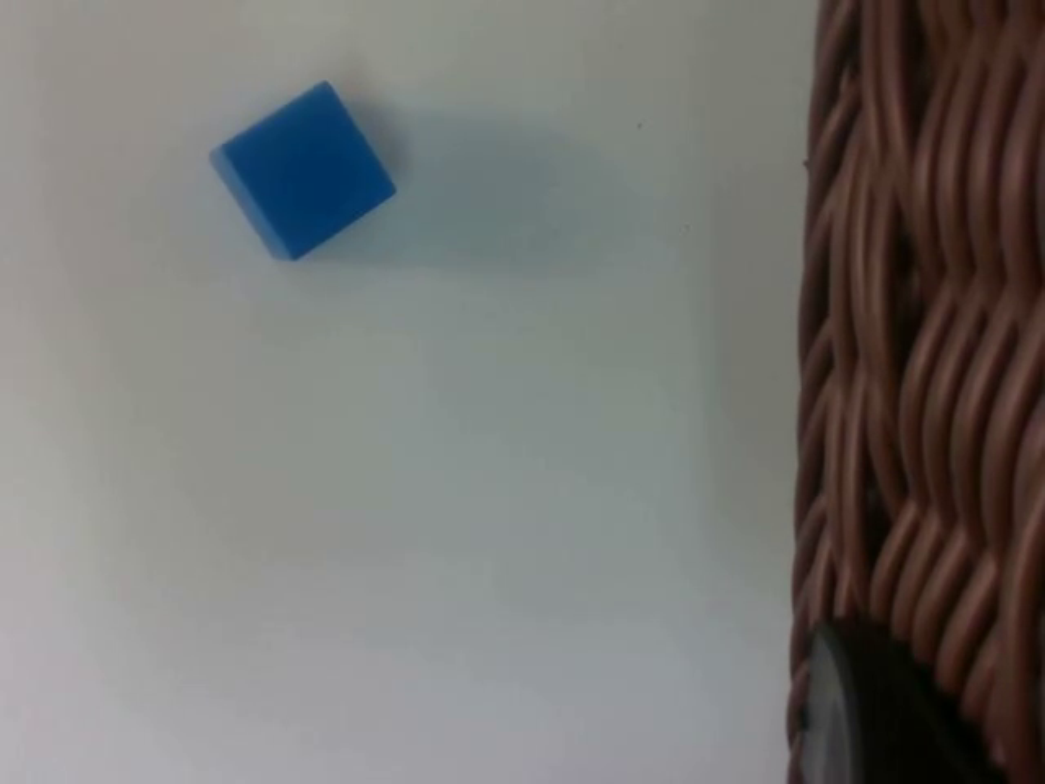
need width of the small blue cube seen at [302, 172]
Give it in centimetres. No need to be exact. 3
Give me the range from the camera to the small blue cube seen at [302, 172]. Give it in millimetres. 237
